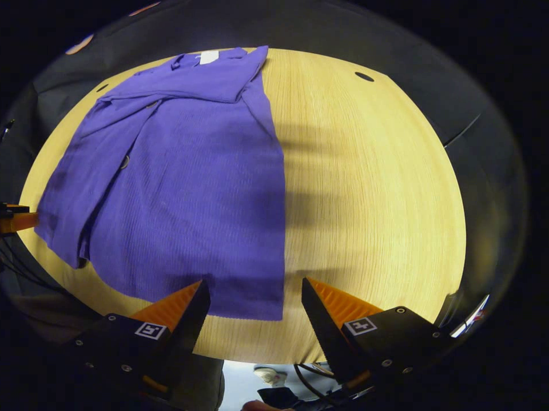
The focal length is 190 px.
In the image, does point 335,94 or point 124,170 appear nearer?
point 124,170

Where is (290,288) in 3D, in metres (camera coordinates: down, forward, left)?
(0.084, 0.152, -0.017)

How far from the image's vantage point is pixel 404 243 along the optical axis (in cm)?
17.7

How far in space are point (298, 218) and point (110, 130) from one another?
1.057 feet

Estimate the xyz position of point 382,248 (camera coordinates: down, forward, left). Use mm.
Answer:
(51, 173, -119)

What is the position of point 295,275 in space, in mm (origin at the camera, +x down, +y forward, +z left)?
(71, 156, -20)

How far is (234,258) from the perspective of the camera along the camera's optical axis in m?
0.150

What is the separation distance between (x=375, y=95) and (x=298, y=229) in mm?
390

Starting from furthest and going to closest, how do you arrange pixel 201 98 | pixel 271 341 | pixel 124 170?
pixel 201 98 → pixel 124 170 → pixel 271 341

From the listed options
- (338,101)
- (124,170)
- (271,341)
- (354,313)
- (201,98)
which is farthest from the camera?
(338,101)

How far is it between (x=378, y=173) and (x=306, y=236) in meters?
0.137

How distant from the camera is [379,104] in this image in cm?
28.0

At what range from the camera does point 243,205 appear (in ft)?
0.549

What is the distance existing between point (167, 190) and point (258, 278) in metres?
0.127

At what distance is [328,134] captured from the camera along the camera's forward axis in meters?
0.223

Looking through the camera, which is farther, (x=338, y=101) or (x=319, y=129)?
(x=338, y=101)

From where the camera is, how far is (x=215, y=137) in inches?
7.53

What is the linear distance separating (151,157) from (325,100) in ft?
0.927

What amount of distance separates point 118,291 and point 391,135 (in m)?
0.446

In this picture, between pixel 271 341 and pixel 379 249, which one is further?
pixel 379 249

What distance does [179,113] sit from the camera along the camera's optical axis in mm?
204

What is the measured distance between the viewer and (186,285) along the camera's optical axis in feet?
0.447

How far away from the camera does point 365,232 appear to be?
0.178m
